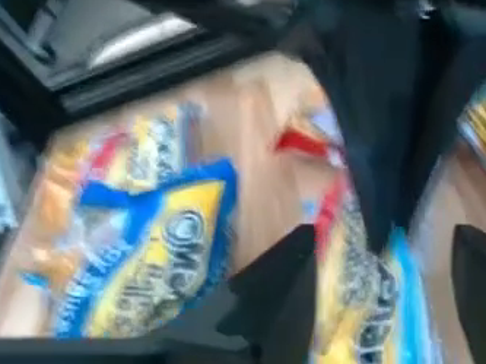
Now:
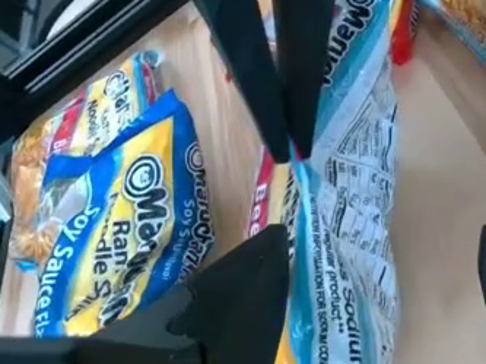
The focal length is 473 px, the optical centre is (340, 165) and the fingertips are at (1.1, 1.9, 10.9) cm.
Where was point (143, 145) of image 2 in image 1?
[191, 200]
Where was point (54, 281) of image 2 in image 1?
[77, 307]
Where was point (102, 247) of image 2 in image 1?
[131, 286]
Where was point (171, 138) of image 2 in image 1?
[219, 201]
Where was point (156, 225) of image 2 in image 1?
[188, 277]
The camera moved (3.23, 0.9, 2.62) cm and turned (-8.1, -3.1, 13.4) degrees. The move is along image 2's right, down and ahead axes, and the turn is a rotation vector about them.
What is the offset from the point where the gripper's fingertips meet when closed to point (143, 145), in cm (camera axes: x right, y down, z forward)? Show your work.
Same point in image 1: (191, 200)
Lens distortion: small
Without the rotation = (191, 200) rotated by (8.1, 3.1, -13.4) degrees = (223, 164)
Disparity in x = 223 - 143 = 80 px
Pixels from centre = 223 - 340 = -117 px
Depth = (focal length * move right - pixels from centre * move ahead) / disparity = (473 * 3.23 - (-117) * 2.62) / 80 = (1527.79 - (-306.54)) / 80 = 1834.33 / 80 = 22.9 cm
Right of the camera = (x - centre x) * depth / focal length = (143 - 340) * 22.9 / 473 = -9.5 cm
Down from the camera = (y - centre y) * depth / focal length = (145 - 165) * 22.9 / 473 = -1.0 cm
Offset = (right, down, depth) - fingertips = (-9.5, -1.0, 22.9) - (1.1, 1.9, 10.9) = (-10.6, -2.9, 12.0) cm
Would closing now pinch that exact spot? no
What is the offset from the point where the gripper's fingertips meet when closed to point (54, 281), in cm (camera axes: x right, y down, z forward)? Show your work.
Same point in image 1: (77, 307)
Lens distortion: small
Without the rotation = (77, 307) rotated by (8.1, 3.1, -13.4) degrees = (148, 284)
Disparity in x = 148 - 54 = 94 px
Pixels from centre = 148 - 340 = -192 px
Depth = (focal length * move right - pixels from centre * move ahead) / disparity = (473 * 3.23 - (-192) * 2.62) / 94 = (1527.79 - (-503.04)) / 94 = 2030.83 / 94 = 21.6 cm
Right of the camera = (x - centre x) * depth / focal length = (54 - 340) * 21.6 / 473 = -13.1 cm
Down from the camera = (y - centre y) * depth / focal length = (281 - 165) * 21.6 / 473 = 5.3 cm
Offset = (right, down, depth) - fingertips = (-13.1, 5.3, 21.6) - (1.1, 1.9, 10.9) = (-14.2, 3.4, 10.7) cm
Would closing now pinch that exact spot? no
